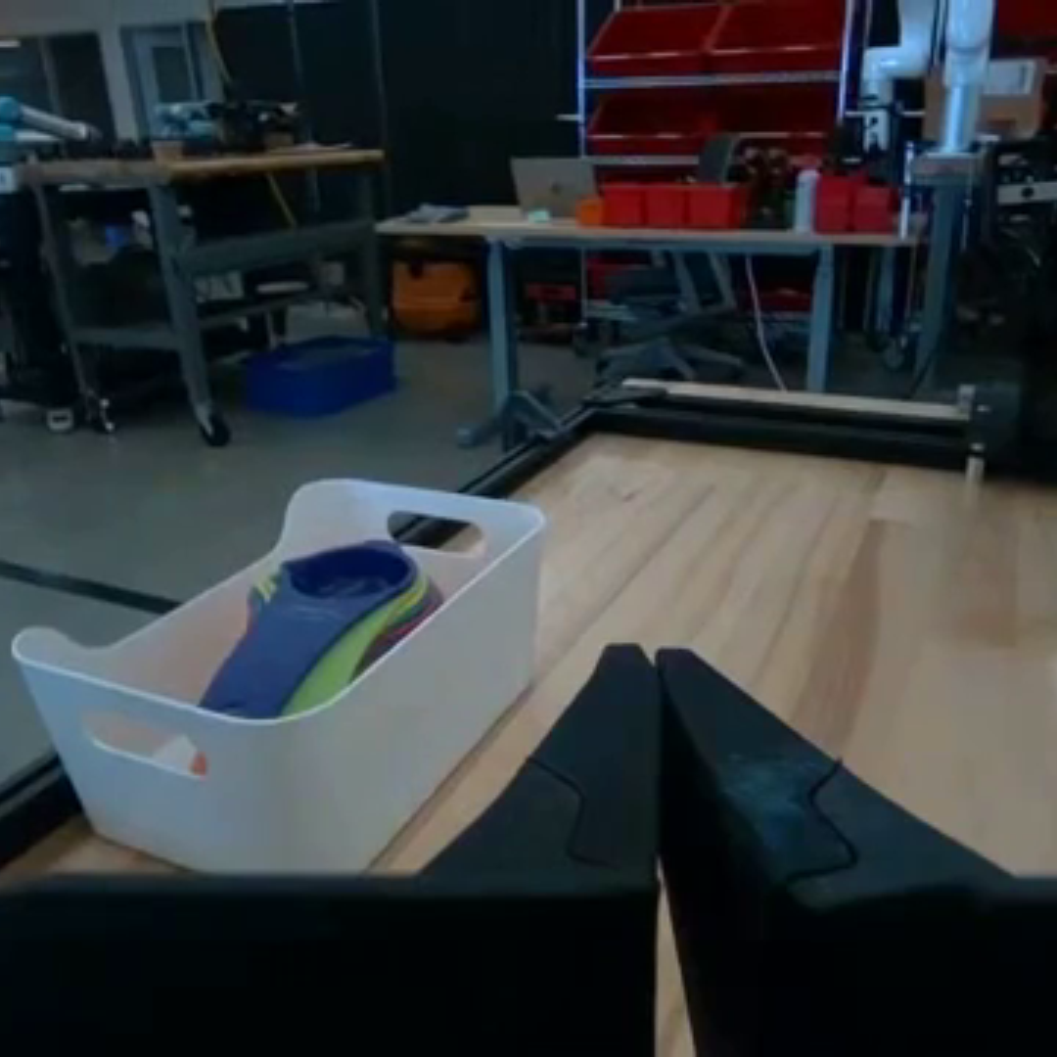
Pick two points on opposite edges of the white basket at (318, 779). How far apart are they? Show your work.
True size ≈ 20.0 cm
Edges: (83, 806), (540, 570)
Size in pixels = √((540 - 83)² + (806 - 570)²) = 514 px
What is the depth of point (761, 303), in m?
3.569
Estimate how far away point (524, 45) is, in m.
3.951
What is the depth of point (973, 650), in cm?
46.1
